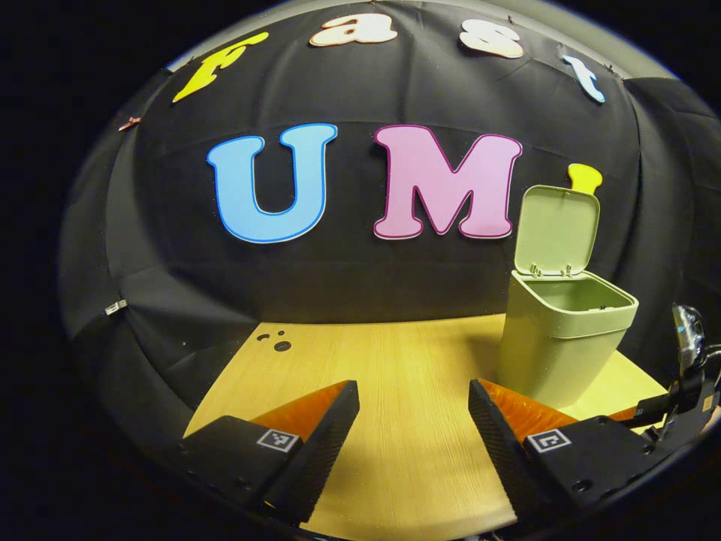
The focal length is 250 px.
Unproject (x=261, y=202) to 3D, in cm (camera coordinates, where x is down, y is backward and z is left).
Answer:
(-17.9, -51.5, 23.9)

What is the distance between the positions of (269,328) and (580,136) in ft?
3.922

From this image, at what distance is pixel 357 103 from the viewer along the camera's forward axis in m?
0.413

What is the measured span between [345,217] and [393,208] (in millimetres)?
112

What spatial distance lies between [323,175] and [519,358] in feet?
1.891

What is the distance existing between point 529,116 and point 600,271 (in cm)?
69.5

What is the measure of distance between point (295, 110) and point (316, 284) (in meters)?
0.501

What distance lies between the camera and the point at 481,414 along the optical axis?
0.328ft

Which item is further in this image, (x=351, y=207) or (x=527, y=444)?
(x=351, y=207)

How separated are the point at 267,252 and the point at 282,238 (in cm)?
6.8

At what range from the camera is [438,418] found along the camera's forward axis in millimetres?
357

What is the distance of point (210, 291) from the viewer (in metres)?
0.635

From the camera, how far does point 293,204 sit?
518mm

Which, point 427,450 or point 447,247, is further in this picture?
point 447,247

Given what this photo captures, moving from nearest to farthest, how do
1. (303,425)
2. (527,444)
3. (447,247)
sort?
(527,444), (303,425), (447,247)

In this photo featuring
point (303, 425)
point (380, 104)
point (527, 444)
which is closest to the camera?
point (527, 444)

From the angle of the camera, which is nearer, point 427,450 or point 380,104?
point 427,450

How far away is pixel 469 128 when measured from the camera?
0.422 metres

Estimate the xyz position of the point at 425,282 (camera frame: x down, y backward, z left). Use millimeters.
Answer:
(35, -622, -172)

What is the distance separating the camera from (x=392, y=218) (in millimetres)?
533

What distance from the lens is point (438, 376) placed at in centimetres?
47.6

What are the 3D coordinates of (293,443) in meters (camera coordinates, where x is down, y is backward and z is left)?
(0.074, -0.067, 0.031)

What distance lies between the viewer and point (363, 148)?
46.5cm
